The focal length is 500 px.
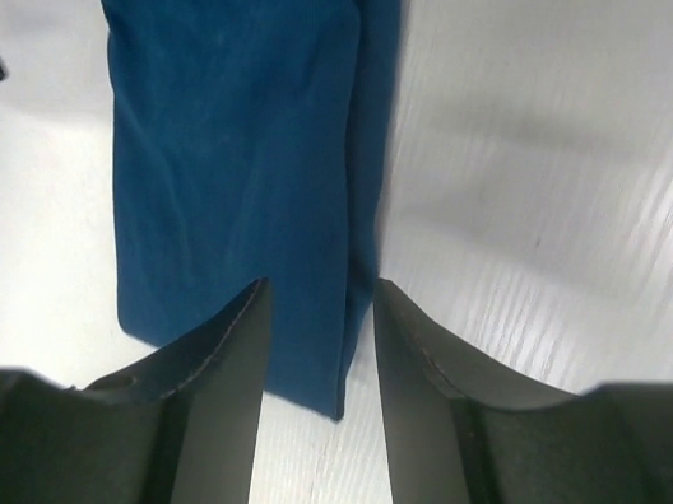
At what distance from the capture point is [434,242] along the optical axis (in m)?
0.201

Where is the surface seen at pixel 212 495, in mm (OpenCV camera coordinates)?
(-19, 38, 79)

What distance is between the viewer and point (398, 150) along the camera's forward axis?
19.9 cm

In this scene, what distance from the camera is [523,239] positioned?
18.5 centimetres

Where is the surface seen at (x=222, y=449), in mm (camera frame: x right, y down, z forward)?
(-19, 33, 85)

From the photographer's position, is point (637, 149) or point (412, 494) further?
point (637, 149)

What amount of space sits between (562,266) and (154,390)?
6.05 inches

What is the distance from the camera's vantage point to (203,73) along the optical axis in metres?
0.215

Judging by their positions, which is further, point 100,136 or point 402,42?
point 100,136

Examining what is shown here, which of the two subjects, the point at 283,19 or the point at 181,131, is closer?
the point at 283,19

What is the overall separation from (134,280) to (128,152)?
0.225 ft

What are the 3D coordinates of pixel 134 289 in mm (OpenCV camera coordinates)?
(-110, 20, 271)

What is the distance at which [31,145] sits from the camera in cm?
31.9

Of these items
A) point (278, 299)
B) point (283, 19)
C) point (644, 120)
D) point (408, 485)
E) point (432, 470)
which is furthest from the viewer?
point (278, 299)

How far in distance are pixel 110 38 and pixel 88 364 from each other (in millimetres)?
216

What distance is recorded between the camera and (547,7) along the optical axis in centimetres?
16.3

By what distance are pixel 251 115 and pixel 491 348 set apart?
134mm

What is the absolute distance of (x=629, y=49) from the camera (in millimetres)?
156

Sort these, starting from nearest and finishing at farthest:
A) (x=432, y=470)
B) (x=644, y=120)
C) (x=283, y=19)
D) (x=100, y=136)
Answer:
(x=432, y=470)
(x=644, y=120)
(x=283, y=19)
(x=100, y=136)

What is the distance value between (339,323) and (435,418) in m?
0.141

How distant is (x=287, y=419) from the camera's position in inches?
10.86

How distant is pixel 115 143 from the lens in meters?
0.261

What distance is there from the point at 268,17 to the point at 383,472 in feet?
0.700
